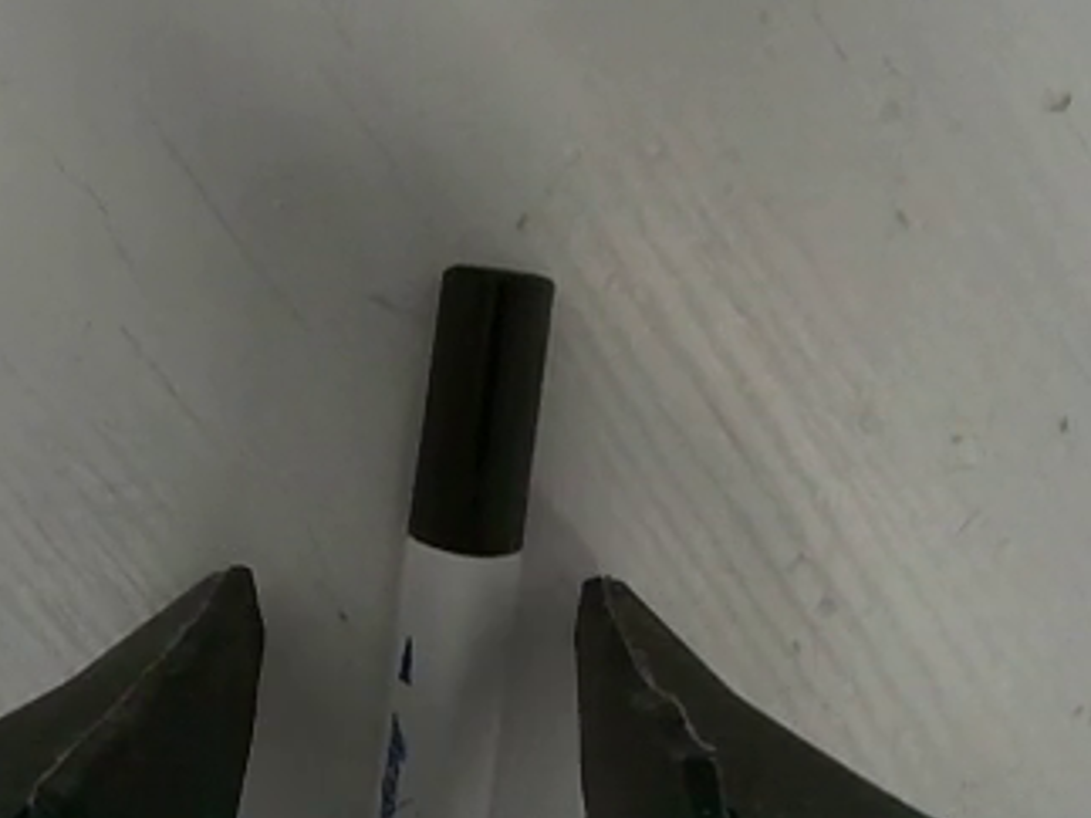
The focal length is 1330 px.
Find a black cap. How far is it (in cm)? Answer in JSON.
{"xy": [481, 414], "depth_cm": 14.1}
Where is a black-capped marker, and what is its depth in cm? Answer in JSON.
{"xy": [447, 711], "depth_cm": 14.4}
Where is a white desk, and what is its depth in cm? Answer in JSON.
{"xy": [1015, 140], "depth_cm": 14.5}
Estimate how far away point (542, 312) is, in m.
0.142
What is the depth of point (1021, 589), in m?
0.151
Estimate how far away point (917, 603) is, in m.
0.151
